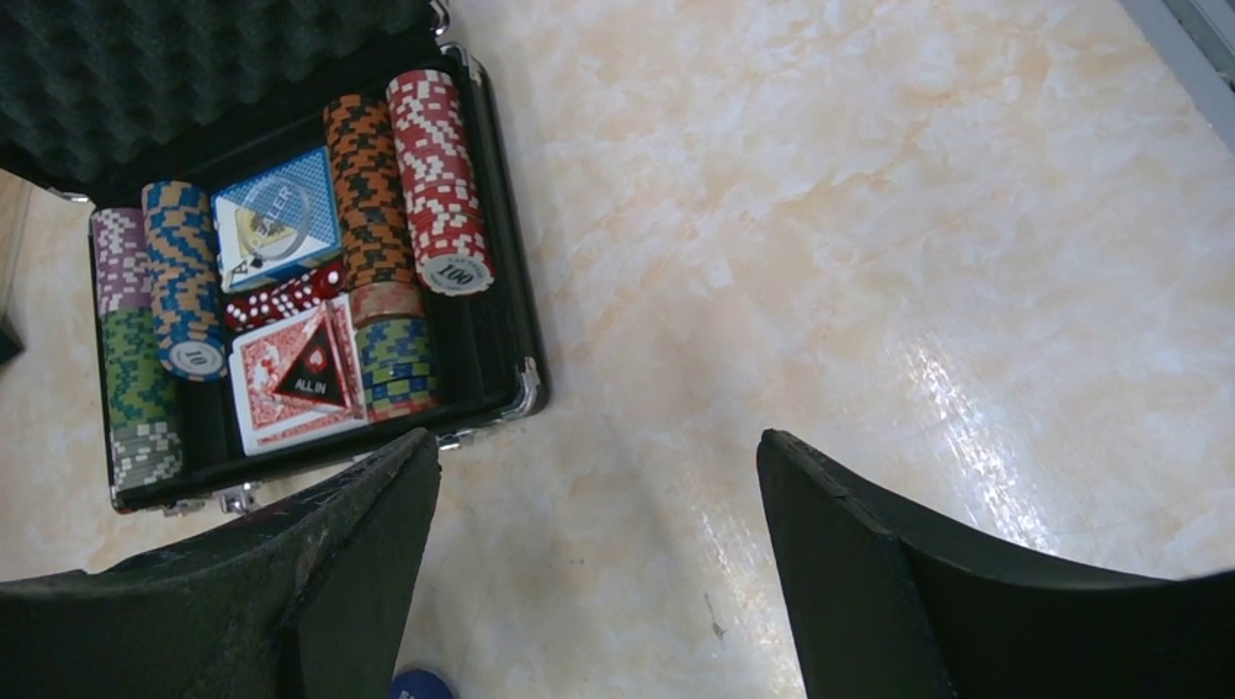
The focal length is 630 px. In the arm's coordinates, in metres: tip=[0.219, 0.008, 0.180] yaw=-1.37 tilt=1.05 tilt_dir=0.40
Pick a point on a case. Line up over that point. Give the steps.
Case: pixel (160, 91)
Going straight down, the gripper lands at: (723, 443)
Error right in the image ~ -0.304 m
Error up in the image ~ 0.200 m
Image right, in the arm's axes = (cos(yaw), sin(yaw)) = (cos(-1.37), sin(-1.37)) = (0.199, -0.980)
Image up, in the arm's axes = (-sin(yaw), cos(yaw)) = (0.980, 0.199)
Move = error right * image right + error up * image up = -0.304 * (0.199, -0.980) + 0.200 * (0.980, 0.199) = (0.136, 0.338) m
Target = tip + move = (0.219, 0.008) + (0.136, 0.338) = (0.355, 0.346) m
Length of the move = sqrt(0.136**2 + 0.338**2) = 0.364 m
Lined up before moving (within 0.02 m)? 0.364 >= 0.02, so no
